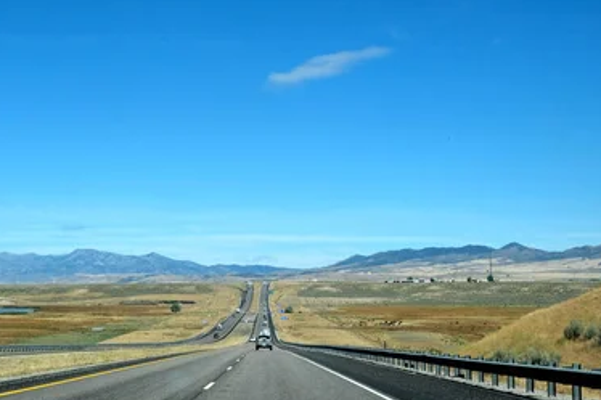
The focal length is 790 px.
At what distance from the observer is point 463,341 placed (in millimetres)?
77227

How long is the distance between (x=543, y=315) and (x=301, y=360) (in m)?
16.5

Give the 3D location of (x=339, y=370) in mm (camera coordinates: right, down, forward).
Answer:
(1480, 6460, 30035)

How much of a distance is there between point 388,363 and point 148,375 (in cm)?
1780

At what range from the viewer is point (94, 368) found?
1072 inches

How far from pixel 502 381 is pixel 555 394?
21.6 feet

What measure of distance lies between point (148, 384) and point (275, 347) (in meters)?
53.7

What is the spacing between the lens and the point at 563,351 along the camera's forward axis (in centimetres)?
4044

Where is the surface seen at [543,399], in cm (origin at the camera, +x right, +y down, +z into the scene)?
(540, 444, 1786)

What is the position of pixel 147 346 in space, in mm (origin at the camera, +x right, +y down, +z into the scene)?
(-15287, 14573, 78004)

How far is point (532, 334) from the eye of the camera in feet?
148

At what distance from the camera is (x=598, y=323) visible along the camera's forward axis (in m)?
41.1

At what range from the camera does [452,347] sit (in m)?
64.4

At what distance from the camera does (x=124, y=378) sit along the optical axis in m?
22.7

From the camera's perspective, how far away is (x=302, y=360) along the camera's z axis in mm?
39741

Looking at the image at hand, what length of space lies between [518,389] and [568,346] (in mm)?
20502

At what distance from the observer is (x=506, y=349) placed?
44.6m

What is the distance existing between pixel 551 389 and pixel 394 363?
20321mm
